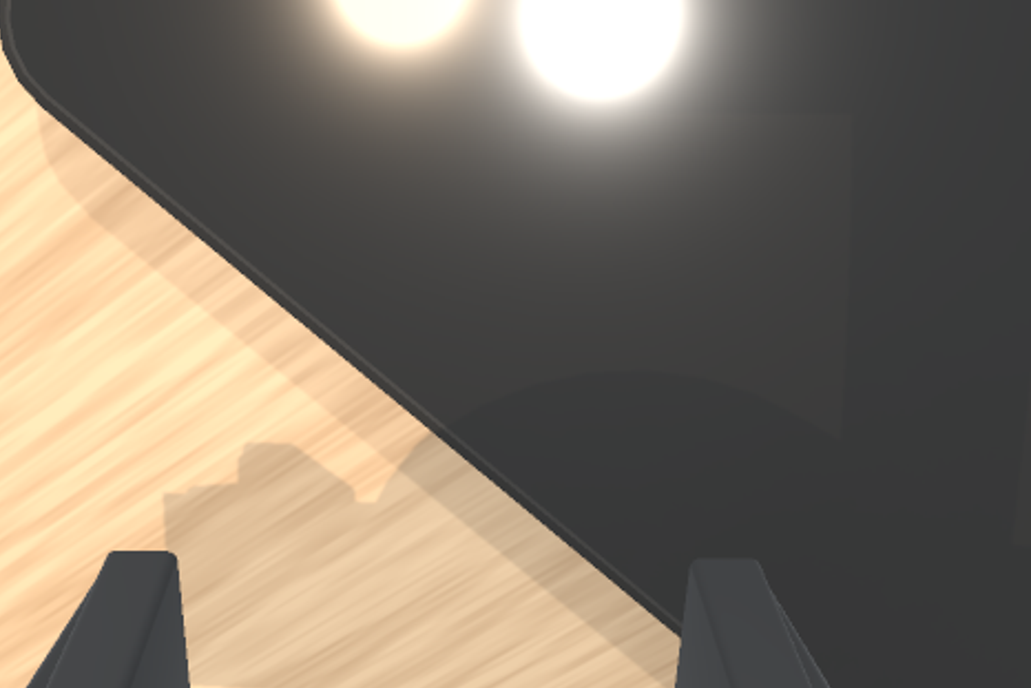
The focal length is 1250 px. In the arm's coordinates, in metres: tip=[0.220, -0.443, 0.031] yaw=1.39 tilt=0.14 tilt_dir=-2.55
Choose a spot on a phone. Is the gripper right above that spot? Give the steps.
Phone: pixel (733, 259)
Where the gripper would land: (460, 518)
Gap right in the image ≈ 0.026 m
Gap up in the image ≈ 0.031 m
Image right, in the arm's axes = (cos(yaw), sin(yaw)) = (cos(1.39), sin(1.39)) = (0.180, 0.984)
Image up, in the arm's axes = (-sin(yaw), cos(yaw)) = (-0.984, 0.180)
Move = gap right × image right + gap up × image up = 0.026 × (0.180, 0.984) + 0.031 × (-0.984, 0.180) = (-0.026, 0.031) m
Target = tip + move = (0.220, -0.443) + (-0.026, 0.031) = (0.194, -0.412) m
Distance to move = √((-0.026)² + 0.031²) = 0.040 m
Lined up (within 0.02 m)? 0.040 ≥ 0.02, so no
